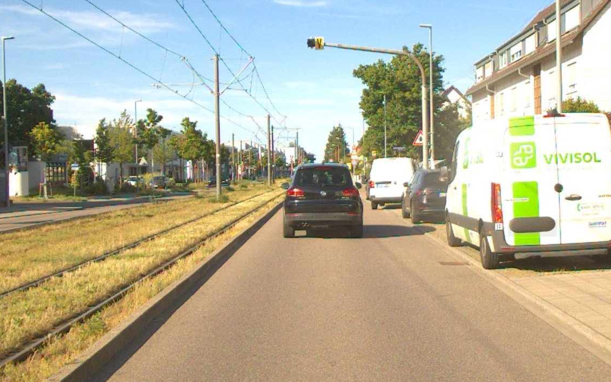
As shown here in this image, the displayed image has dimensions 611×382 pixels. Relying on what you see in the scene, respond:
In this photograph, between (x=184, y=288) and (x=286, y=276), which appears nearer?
(x=184, y=288)

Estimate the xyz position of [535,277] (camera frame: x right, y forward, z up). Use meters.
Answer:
(3.22, 12.12, -1.15)

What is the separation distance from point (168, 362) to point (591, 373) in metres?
3.36

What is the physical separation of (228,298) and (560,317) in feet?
12.9

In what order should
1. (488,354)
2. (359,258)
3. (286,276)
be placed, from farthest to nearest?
(359,258), (286,276), (488,354)

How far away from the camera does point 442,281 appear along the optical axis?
1227cm

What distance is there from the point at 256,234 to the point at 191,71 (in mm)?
25113

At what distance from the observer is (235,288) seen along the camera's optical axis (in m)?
11.5

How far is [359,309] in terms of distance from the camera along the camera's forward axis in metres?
9.83

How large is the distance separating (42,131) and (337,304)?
191 ft

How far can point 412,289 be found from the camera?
11328 millimetres

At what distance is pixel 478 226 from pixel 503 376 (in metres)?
7.92

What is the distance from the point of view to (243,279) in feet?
41.2

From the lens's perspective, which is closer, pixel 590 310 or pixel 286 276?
pixel 590 310

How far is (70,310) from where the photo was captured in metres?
9.97

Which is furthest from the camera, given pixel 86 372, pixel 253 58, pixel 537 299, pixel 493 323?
pixel 253 58

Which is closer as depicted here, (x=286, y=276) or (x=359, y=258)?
(x=286, y=276)

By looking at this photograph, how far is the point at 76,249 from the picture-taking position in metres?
18.2

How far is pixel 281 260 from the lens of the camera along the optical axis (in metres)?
15.1

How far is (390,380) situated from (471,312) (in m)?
3.20

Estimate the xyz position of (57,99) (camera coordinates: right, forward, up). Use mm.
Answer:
(-21417, 76170, 7565)

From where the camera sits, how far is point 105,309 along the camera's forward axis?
10219mm

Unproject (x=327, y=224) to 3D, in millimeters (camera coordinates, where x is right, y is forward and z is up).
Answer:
(484, 19291, -713)
